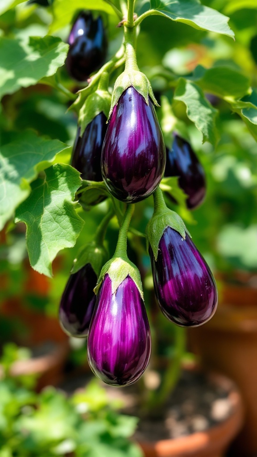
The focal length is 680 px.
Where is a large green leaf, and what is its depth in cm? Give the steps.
Pixel: (51, 215)
Edge pixels: (39, 272), (61, 164)
Span in pixels = √((61 − 39)² + (272 − 164)²) = 110 px
Real span ≈ 11.3 cm
Depth = focal length × real span / span in pixels = 680 × 11.3 / 110 = 69.9 cm
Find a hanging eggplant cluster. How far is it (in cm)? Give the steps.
Pixel: (130, 185)
Edge pixels: (100, 20), (139, 377)
Span in pixels = √((139 − 100)² + (377 − 20)²) = 359 px
Real span ≈ 36.4 cm
Depth = focal length × real span / span in pixels = 680 × 36.4 / 359 = 68.9 cm
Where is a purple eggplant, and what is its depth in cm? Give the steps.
Pixel: (132, 149)
Edge pixels: (131, 202), (133, 88)
Span in pixels = √((133 − 131)² + (202 − 88)²) = 114 px
Real span ≈ 11.1 cm
Depth = focal length × real span / span in pixels = 680 × 11.1 / 114 = 66.2 cm
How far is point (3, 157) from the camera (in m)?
0.78
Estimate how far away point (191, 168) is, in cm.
86.1
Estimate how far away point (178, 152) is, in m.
0.86
